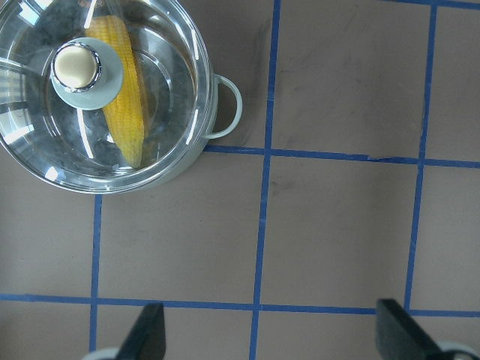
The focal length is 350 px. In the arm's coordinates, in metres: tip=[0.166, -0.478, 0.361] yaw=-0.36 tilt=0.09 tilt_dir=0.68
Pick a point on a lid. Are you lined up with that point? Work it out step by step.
Lid: pixel (76, 71)
Where the gripper would land: (240, 214)
Offset right in the picture ≈ -0.150 m
Offset up in the picture ≈ 0.154 m
Picture right, in the arm's axes = (cos(yaw), sin(yaw)) = (cos(-0.36), sin(-0.36)) = (0.936, -0.352)
Picture up, in the arm's axes = (-sin(yaw), cos(yaw)) = (0.352, 0.936)
Move = offset right · picture right + offset up · picture up = -0.150 · (0.936, -0.352) + 0.154 · (0.352, 0.936) = (-0.086, 0.197) m
Goal = tip + move = (0.166, -0.478) + (-0.086, 0.197) = (0.080, -0.281) m
Length of the move = √((-0.086)² + 0.197²) = 0.215 m
Lined up (within 0.02 m)? 0.215 ≥ 0.02, so no
